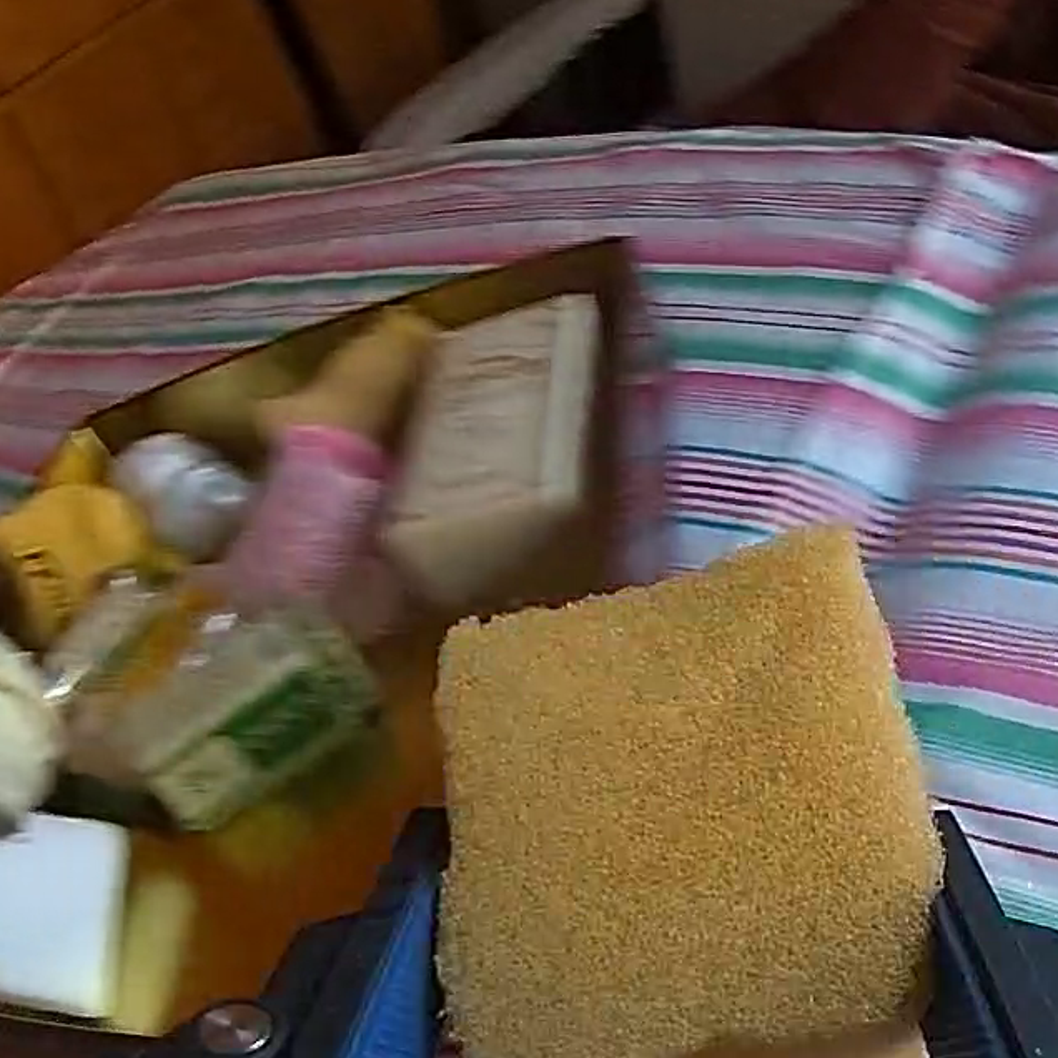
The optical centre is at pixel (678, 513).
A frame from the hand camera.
Report x, y, z in metres for the yellow sponge, relative to the camera, with axes x right, y down, z forward. Answer: (0.001, 0.025, 0.104)
